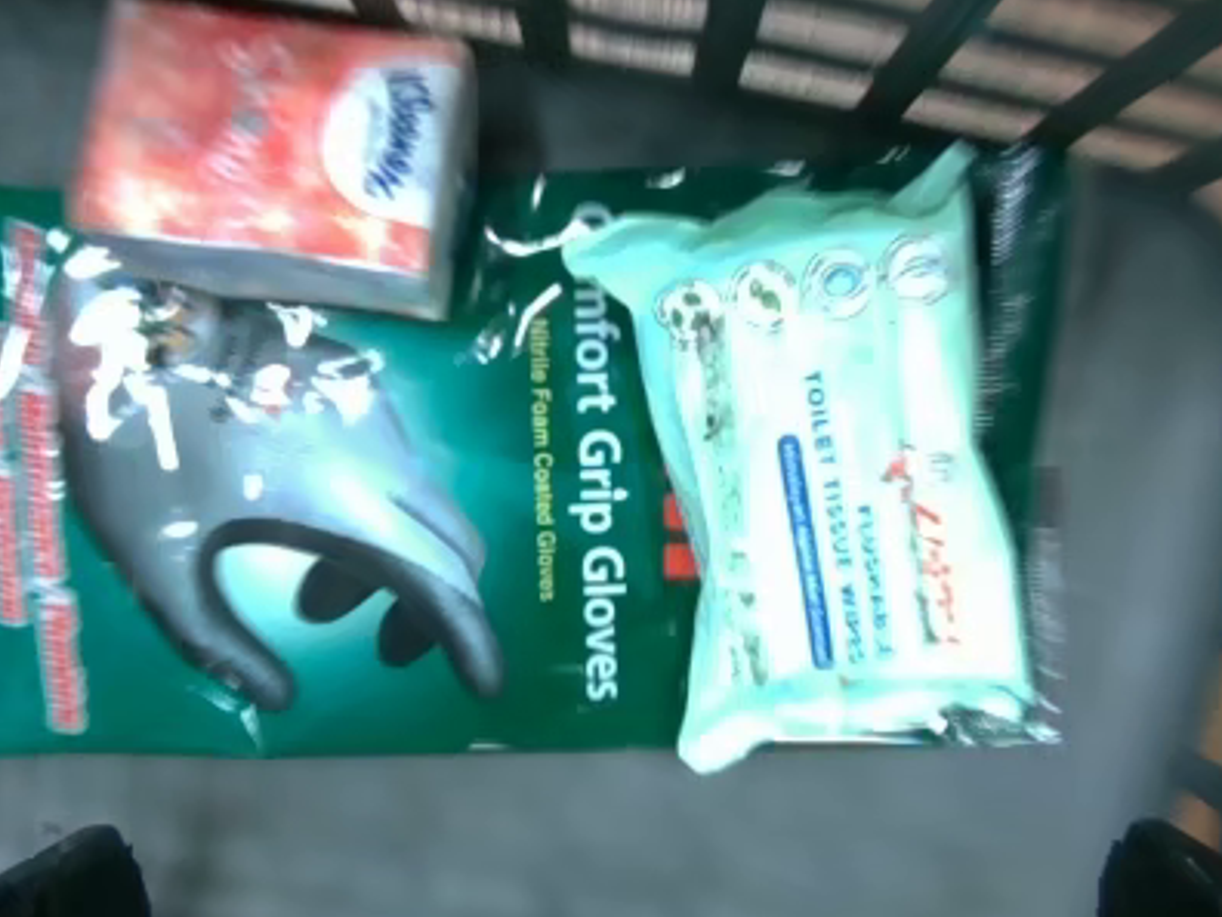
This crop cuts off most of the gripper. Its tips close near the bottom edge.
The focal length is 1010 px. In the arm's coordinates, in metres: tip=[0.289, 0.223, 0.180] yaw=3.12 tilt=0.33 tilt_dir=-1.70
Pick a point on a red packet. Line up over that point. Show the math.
Red packet: at (279, 140)
Where the gripper would land: (605, 589)
Error right in the picture ~ -0.066 m
Error up in the picture ~ 0.096 m
Picture right, in the arm's axes = (cos(yaw), sin(yaw)) = (cos(3.12), sin(3.12)) = (-1.000, 0.022)
Picture up, in the arm's axes = (-sin(yaw), cos(yaw)) = (-0.022, -1.000)
Move = error right * picture right + error up * picture up = -0.066 * (-1.000, 0.022) + 0.096 * (-0.022, -1.000) = (0.064, -0.097) m
New position = tip + move = (0.289, 0.223) + (0.064, -0.097) = (0.353, 0.126) m
Distance to move = sqrt(0.064**2 + (-0.097)**2) = 0.116 m
Lined up already (within 0.02 m)? 0.116 >= 0.02, so no
